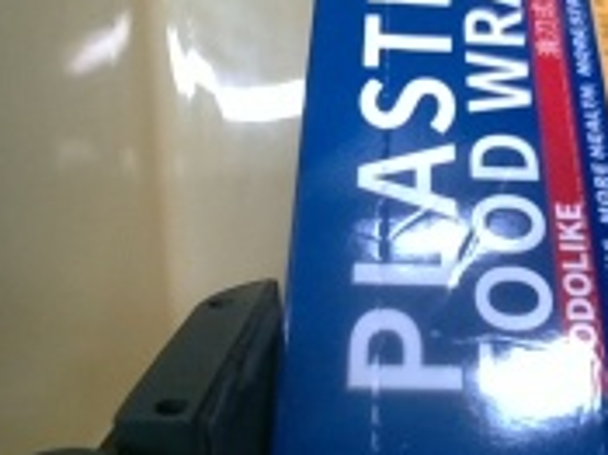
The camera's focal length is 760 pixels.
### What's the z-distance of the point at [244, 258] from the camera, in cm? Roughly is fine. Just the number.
26

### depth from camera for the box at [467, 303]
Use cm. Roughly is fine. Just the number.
9

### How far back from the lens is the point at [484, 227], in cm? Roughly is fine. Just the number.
10

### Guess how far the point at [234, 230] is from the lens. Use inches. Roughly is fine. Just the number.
10

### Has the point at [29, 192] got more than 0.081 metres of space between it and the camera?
Yes.

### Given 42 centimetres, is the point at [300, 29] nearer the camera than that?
Yes.

